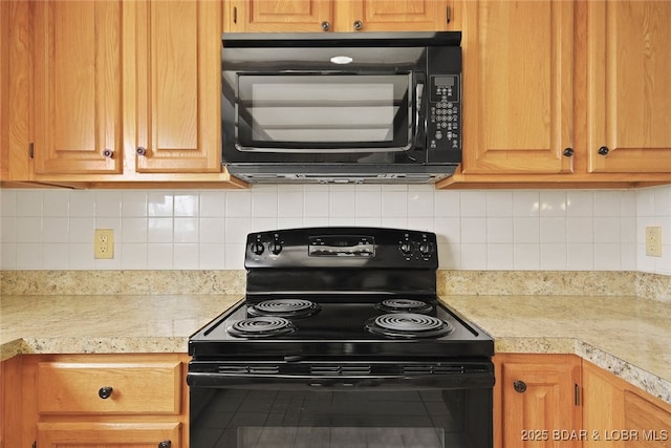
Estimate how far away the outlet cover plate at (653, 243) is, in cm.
176.9
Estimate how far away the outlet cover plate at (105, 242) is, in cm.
188.1
